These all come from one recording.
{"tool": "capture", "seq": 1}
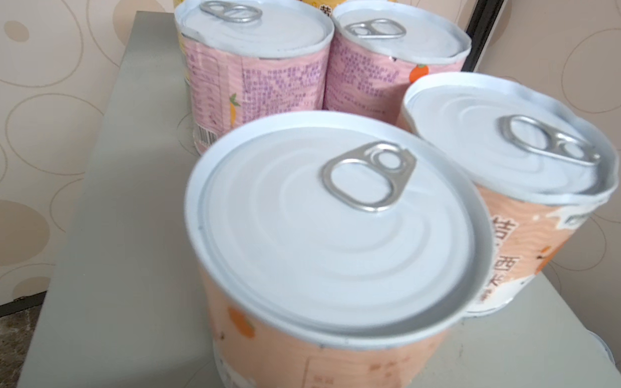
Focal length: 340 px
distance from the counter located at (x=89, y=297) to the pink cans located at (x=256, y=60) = 10.8 cm
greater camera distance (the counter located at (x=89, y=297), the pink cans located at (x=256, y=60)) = the pink cans
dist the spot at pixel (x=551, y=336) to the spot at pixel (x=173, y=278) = 15.6 cm
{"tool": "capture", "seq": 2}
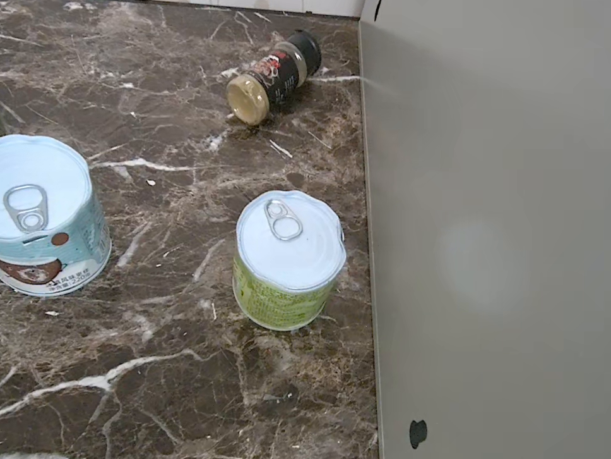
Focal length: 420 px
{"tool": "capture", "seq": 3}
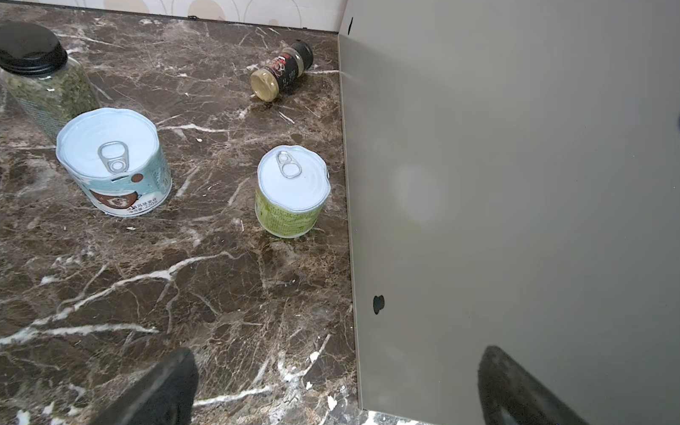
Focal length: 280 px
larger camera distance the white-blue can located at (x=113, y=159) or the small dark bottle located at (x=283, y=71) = the small dark bottle
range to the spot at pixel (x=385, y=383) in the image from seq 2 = 28.8 cm
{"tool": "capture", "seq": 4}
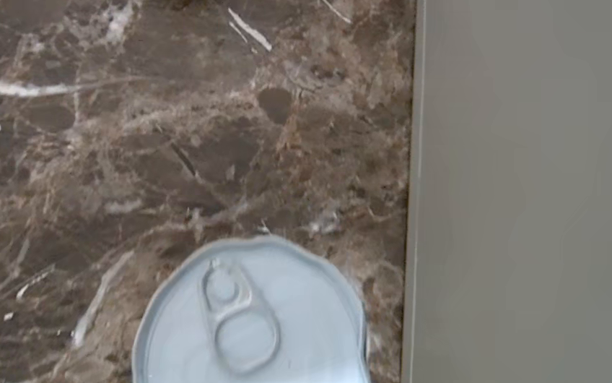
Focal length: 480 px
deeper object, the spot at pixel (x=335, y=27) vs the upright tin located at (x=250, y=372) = the spot at pixel (x=335, y=27)
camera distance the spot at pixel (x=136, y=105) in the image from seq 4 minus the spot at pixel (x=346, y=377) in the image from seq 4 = 5.9 cm
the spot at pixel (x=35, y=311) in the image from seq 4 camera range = 18.3 cm
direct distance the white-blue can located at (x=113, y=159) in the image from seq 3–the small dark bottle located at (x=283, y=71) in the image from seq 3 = 23.4 cm
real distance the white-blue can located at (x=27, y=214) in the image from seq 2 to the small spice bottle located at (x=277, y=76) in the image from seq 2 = 23.7 cm
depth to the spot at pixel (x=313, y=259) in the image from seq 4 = 15.3 cm
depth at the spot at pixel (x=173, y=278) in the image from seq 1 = 13.3 cm
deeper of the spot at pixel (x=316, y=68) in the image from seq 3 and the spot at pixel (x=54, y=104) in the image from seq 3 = the spot at pixel (x=316, y=68) in the image from seq 3
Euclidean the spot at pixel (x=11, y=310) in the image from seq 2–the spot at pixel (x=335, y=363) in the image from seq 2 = 21.9 cm
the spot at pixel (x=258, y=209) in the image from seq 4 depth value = 21.5 cm
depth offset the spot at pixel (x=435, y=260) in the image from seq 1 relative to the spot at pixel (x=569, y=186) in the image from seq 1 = -2.5 cm
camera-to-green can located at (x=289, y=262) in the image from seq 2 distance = 27.7 cm
